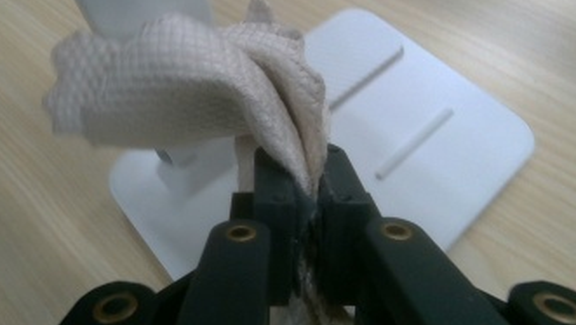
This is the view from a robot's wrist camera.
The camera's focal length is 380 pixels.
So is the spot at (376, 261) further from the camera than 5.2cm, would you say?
yes
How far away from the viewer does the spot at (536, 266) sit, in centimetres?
16.8
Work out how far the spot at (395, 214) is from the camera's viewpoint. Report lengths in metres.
0.162
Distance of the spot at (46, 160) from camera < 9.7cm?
no
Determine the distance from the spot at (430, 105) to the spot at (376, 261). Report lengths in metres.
0.142
